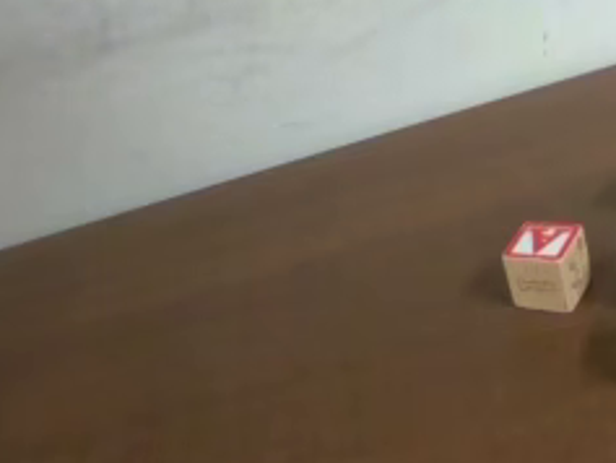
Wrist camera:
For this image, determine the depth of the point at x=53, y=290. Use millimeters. Roughly 588 mm
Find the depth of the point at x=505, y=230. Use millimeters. Roughly 465 mm
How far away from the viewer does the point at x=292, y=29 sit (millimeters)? Roughly 600 mm
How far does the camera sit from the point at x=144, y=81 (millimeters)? Roughly 619 mm
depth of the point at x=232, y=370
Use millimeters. Roughly 436 mm
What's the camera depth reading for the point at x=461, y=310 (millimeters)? Roughly 414 mm
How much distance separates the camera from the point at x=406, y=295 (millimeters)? Roughly 441 mm
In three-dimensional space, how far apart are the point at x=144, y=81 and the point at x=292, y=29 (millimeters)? Roughly 113 mm
